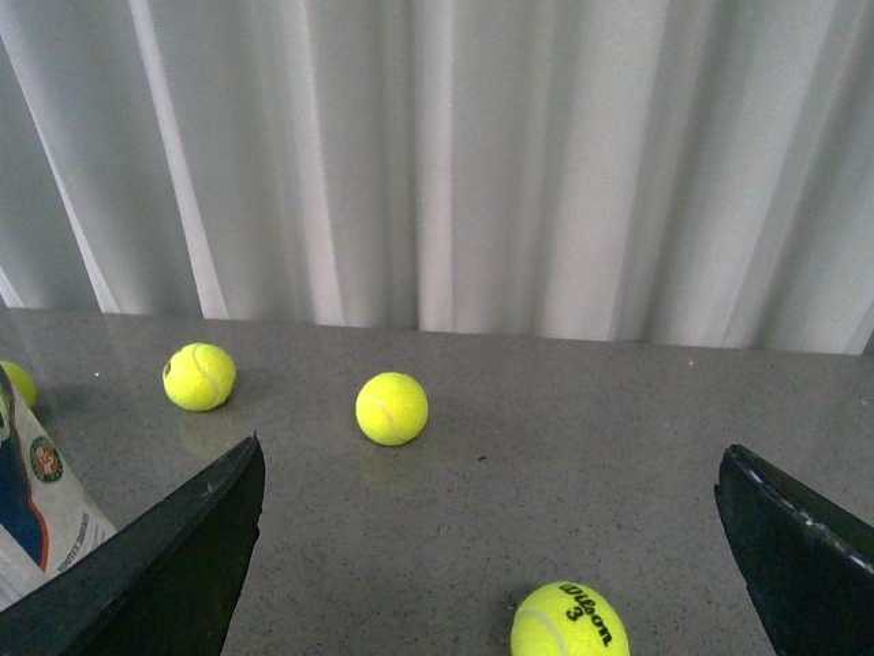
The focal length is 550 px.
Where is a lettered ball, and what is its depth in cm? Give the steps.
Position in the image: (201, 369)
Edges: (199, 343), (199, 410)
Span in pixels = 410 - 343 = 67 px
Real span: about 6.7 cm
Distance = focal length * real span / span in pixels = 550 * 6.7 / 67 = 55.0 cm
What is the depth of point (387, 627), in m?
0.363
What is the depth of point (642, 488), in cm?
47.4
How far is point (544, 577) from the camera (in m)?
0.398
